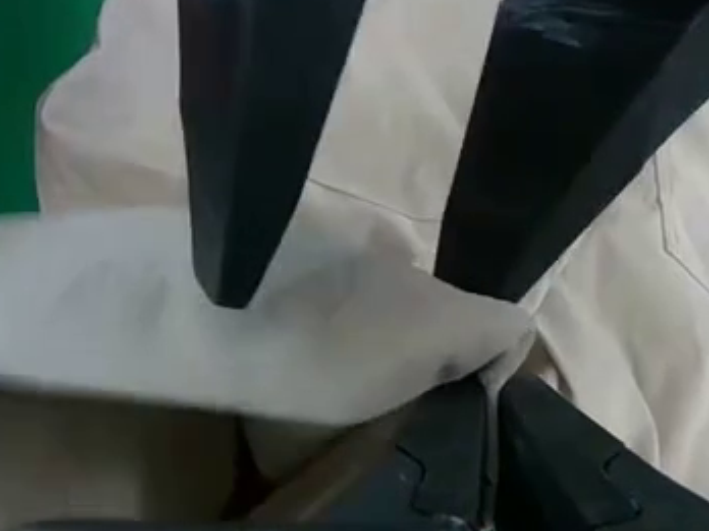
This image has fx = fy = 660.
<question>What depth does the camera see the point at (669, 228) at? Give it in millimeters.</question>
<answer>Approx. 330 millimeters.</answer>
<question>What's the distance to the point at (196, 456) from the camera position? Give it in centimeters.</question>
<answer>Approx. 23.1 centimeters.</answer>
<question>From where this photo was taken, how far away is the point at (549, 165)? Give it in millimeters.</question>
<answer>Approx. 103 millimeters.</answer>
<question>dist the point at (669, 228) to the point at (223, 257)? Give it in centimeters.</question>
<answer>Approx. 29.8 centimeters.</answer>
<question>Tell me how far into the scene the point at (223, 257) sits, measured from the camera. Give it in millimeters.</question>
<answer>Approx. 95 millimeters.</answer>
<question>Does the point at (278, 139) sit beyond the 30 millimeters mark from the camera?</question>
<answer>Yes.</answer>
